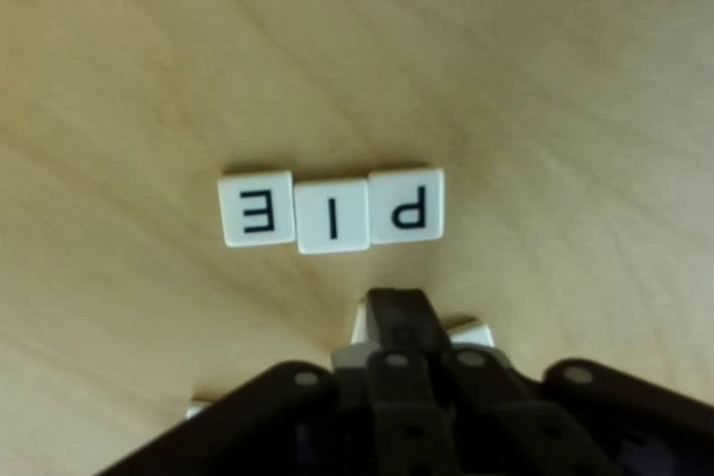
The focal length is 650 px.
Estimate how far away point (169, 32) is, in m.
0.153
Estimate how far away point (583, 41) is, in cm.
15.3
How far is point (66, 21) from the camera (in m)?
0.152
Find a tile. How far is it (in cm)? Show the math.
Location: (407, 192)
Opposite edges: (369, 207), (443, 204)
Apparent size = sqrt((443 - 369)^2 + (207 - 204)^2) = 74 px
Real size ≈ 1.9 cm
Depth = focal length * real size / apparent size = 650 * 1.9 / 74 = 16.7 cm
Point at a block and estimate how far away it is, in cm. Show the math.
Location: (332, 201)
Opposite edges: (296, 219), (368, 214)
Apparent size = sqrt((368 - 296)^2 + (219 - 214)^2) = 72 px
Real size ≈ 1.8 cm
Depth = focal length * real size / apparent size = 650 * 1.8 / 72 = 16.2 cm
